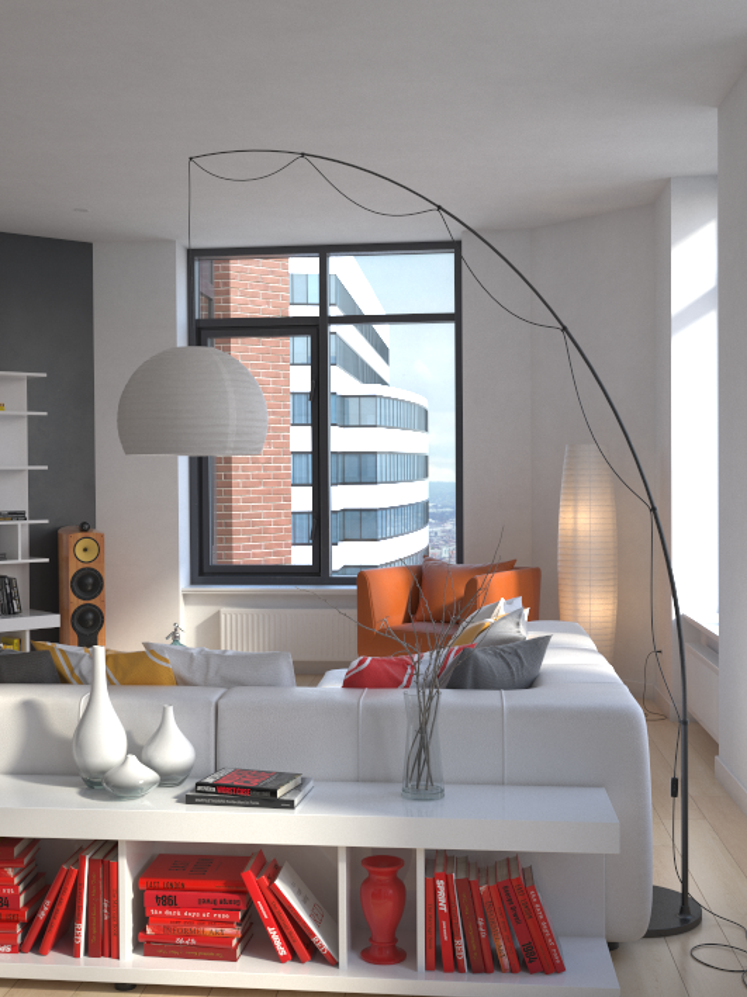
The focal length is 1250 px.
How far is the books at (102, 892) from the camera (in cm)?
347.3
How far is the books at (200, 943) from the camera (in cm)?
345.3
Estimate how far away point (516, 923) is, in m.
3.267
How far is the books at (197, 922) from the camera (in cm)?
345.1
